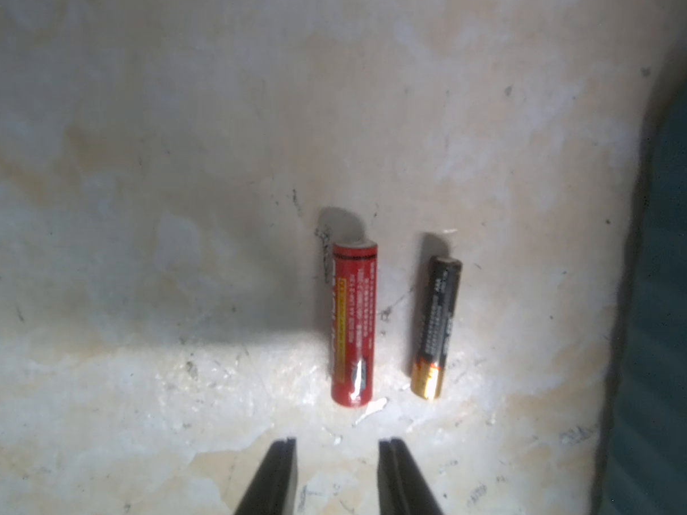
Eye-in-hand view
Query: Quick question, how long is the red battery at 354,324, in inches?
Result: 1.9 in
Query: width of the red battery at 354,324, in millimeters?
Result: 12 mm
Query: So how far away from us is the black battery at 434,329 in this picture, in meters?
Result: 0.117 m
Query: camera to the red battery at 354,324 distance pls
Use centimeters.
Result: 11.1 cm
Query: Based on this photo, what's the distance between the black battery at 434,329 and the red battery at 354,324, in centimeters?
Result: 2.6 cm
